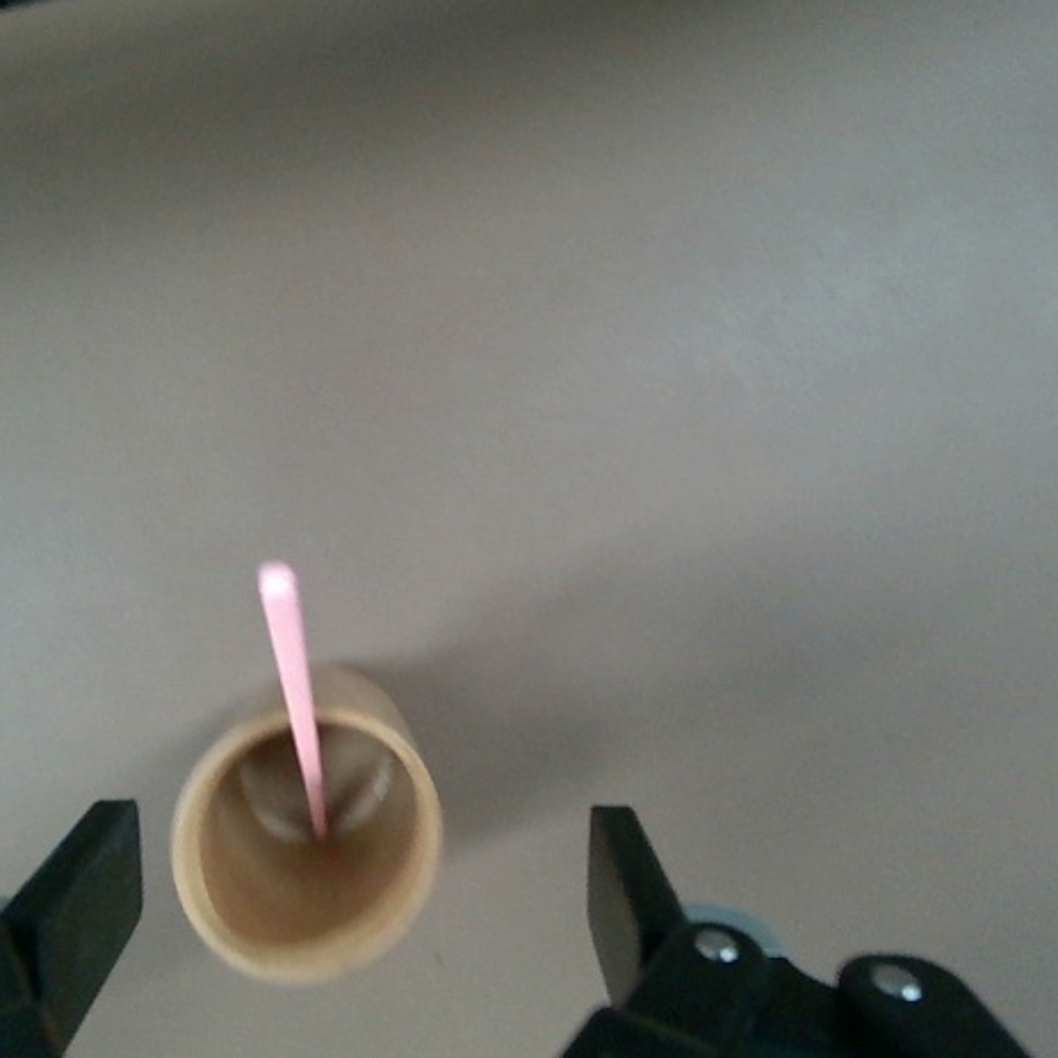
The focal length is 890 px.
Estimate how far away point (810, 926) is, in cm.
41.7
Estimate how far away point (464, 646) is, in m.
0.407
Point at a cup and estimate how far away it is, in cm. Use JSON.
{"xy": [295, 908], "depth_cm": 30.9}
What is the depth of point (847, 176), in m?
0.435
